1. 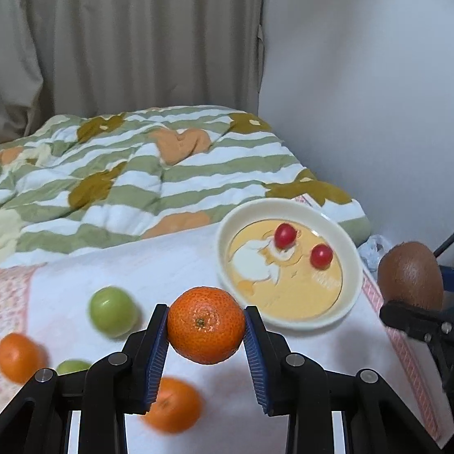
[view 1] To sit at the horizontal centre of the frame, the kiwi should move left.
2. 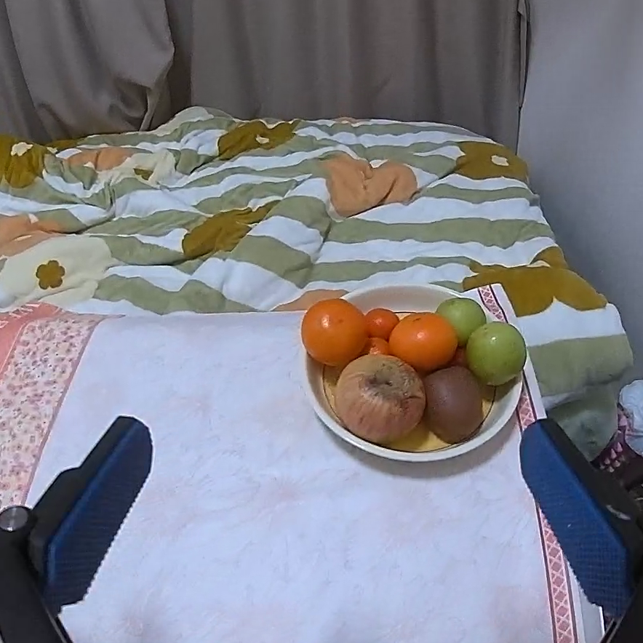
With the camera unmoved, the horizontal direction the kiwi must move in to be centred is left.
